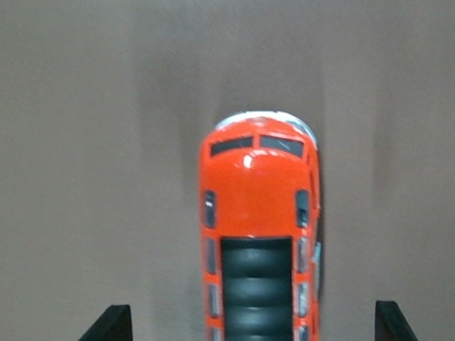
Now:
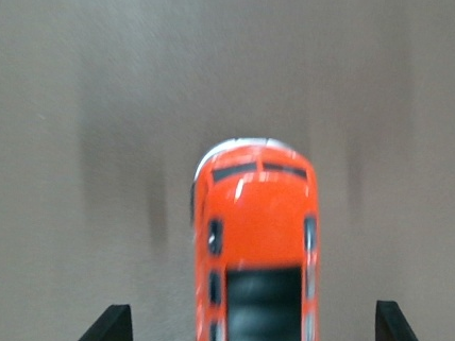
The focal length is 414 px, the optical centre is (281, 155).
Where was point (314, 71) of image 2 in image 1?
out of view
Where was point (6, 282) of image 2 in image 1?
out of view
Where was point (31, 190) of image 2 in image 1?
out of view
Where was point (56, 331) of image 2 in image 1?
out of view
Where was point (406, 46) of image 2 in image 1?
out of view
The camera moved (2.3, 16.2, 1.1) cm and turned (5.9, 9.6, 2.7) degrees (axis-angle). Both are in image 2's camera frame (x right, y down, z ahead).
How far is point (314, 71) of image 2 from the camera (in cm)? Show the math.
Same point in image 1: out of view, so can't triangulate
Depth ≈ 20.1 cm
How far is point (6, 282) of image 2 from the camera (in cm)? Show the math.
Same point in image 1: out of view, so can't triangulate
Depth ≈ 18.0 cm
